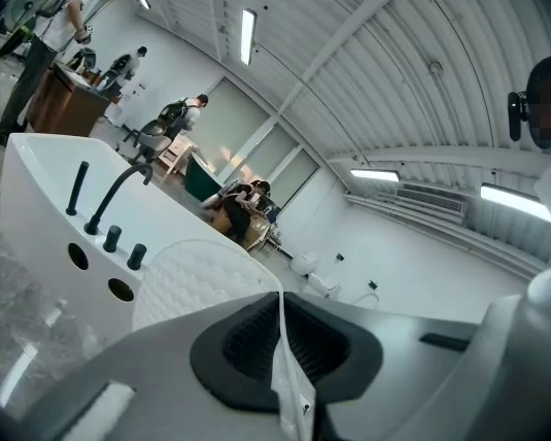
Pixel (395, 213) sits 108.8 inches from the camera.
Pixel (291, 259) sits 173.7 inches from the camera.
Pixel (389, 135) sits 72.9 inches from the camera.
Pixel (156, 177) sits 90.0 inches from the camera.
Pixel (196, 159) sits 111.6 inches from the camera.
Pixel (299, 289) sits 119.7 inches from the camera.
